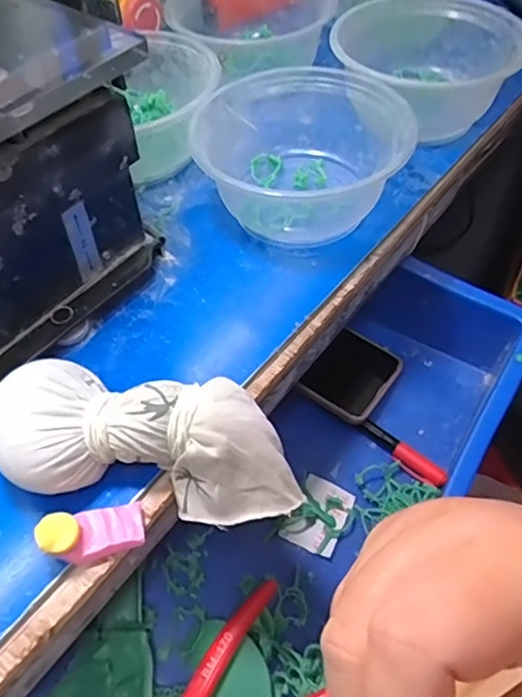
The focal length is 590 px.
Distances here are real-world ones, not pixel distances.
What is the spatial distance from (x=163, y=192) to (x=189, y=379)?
0.163 m

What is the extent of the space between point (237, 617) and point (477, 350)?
10.55 inches

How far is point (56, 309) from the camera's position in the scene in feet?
1.094

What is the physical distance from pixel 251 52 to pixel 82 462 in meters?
0.377

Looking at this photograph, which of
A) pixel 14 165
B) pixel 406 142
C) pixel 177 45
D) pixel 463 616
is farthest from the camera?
pixel 177 45

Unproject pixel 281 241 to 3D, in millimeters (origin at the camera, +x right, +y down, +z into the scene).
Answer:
(13, -69, 378)

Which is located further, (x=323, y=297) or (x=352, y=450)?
(x=352, y=450)

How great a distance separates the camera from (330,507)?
0.422m

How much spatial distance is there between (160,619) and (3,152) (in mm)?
288

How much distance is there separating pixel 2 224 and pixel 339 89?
243 mm

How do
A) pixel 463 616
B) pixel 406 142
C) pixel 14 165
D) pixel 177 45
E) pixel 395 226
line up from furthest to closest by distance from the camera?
1. pixel 177 45
2. pixel 395 226
3. pixel 406 142
4. pixel 14 165
5. pixel 463 616

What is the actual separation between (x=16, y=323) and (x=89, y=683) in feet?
0.708

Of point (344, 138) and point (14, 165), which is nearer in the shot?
point (14, 165)

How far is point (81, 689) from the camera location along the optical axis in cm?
34.6

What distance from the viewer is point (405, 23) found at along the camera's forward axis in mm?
461

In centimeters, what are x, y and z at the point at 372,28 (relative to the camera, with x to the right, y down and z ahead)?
(8.5, -24.4, 44.9)

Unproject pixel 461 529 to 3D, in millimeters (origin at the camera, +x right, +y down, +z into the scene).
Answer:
(49, 44, 146)

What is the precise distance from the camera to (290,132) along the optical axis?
1.377 feet

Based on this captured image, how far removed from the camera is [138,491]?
0.932 ft

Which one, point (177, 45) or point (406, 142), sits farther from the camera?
point (177, 45)

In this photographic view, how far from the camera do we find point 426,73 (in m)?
0.466

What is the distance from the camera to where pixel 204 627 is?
0.373 meters

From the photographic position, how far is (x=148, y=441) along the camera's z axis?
263 mm
